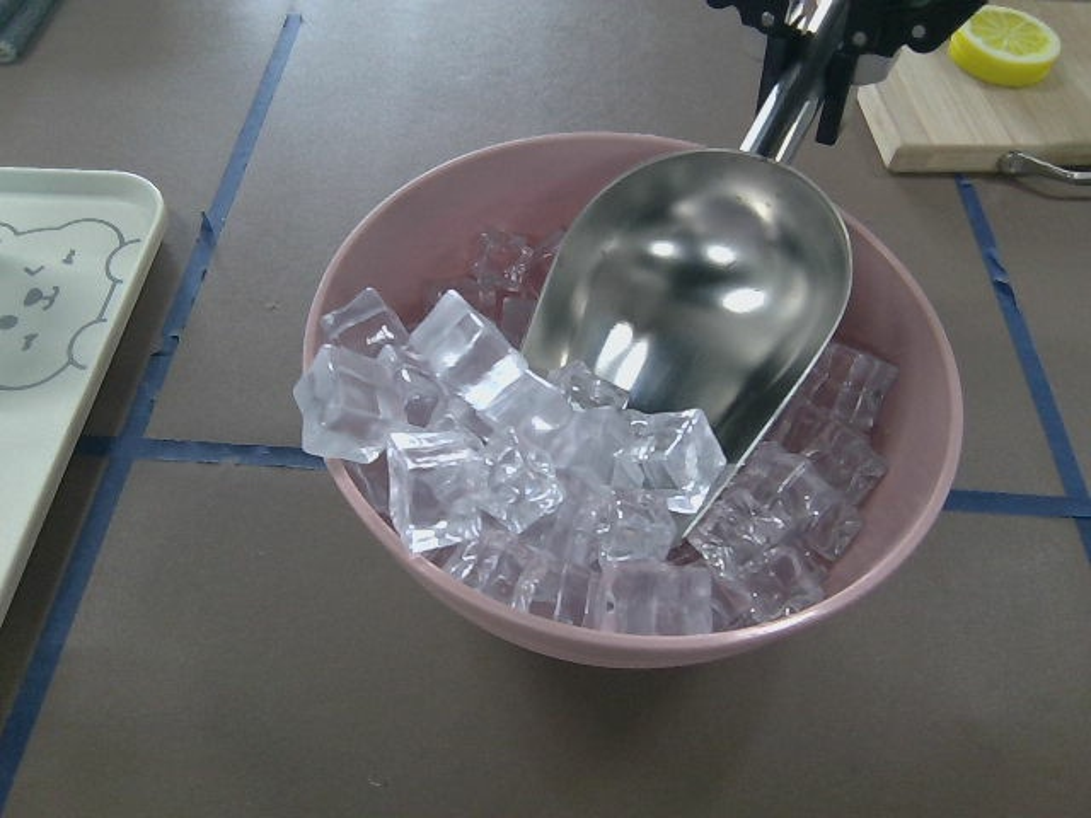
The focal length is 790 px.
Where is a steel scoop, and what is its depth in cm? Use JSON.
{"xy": [699, 285], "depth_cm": 25.1}
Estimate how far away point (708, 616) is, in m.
0.231
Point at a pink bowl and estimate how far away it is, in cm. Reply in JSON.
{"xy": [529, 186], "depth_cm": 30.4}
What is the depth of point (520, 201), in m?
0.307
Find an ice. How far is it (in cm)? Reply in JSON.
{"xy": [638, 597], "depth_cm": 22.9}
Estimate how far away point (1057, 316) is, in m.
0.390
